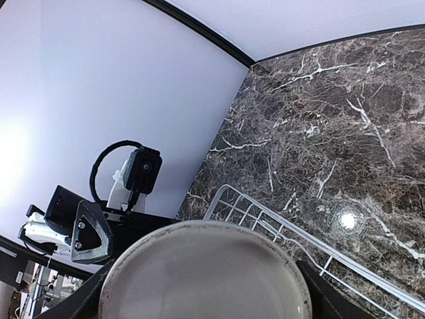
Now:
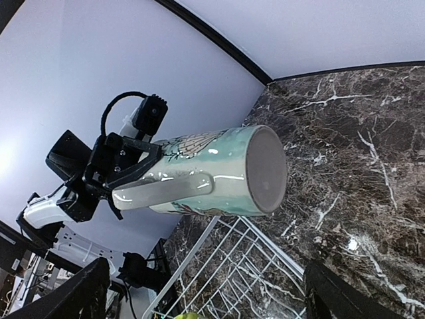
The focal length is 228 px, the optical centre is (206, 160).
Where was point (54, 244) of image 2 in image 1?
[55, 251]
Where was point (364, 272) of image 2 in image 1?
[372, 233]
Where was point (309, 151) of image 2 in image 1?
[300, 124]
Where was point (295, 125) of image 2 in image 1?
[284, 102]
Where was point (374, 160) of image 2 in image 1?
[367, 124]
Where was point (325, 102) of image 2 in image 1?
[310, 76]
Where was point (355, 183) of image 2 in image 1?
[351, 149]
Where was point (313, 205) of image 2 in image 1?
[312, 175]
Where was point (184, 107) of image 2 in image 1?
[170, 97]
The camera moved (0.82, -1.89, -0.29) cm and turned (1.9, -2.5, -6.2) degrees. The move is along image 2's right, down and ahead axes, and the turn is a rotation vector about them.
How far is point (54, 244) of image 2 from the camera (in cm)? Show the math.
Match in image 1: (55, 251)
Lens distortion: too large to triangulate
Depth: about 46.5 cm
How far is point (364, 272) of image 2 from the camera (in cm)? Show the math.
Match in image 1: (372, 233)
Lens distortion: too large to triangulate
Depth: about 22.2 cm
